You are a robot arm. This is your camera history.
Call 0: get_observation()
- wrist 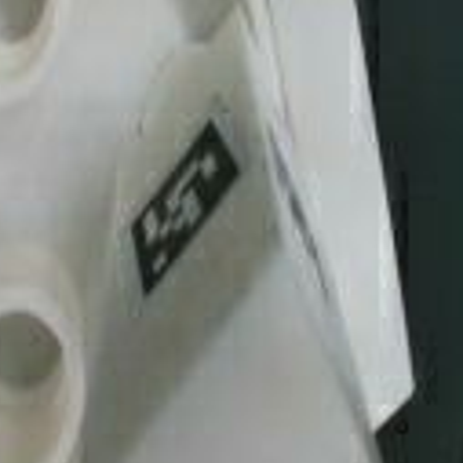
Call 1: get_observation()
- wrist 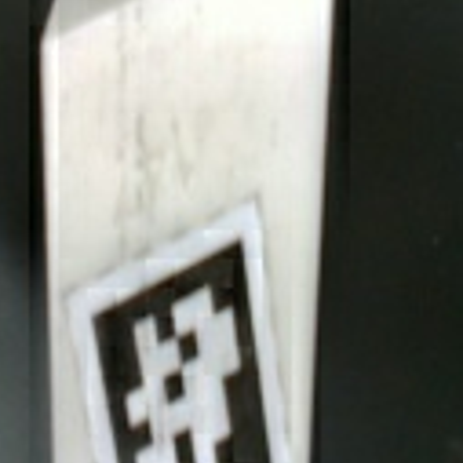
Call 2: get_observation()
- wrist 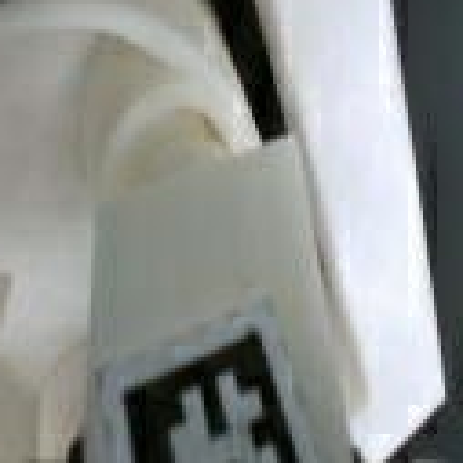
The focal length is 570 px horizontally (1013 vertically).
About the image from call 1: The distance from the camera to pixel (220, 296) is 2.9 inches.
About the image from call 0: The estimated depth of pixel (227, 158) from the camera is 3.9 inches.
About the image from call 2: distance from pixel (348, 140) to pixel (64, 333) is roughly 3.0 inches
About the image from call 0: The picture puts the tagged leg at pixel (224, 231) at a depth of 3.5 inches.
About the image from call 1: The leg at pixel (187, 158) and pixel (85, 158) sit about 0.5 inches from each other.
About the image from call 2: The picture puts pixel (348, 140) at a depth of 5.0 inches.
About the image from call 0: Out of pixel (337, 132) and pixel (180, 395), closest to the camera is pixel (180, 395).
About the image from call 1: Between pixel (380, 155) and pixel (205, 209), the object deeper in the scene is pixel (380, 155).
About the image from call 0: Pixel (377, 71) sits 7.1 inches from the camera.
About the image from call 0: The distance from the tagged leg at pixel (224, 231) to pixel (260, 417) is 0.7 inches.
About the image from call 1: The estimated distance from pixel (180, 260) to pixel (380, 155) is 2.2 inches.
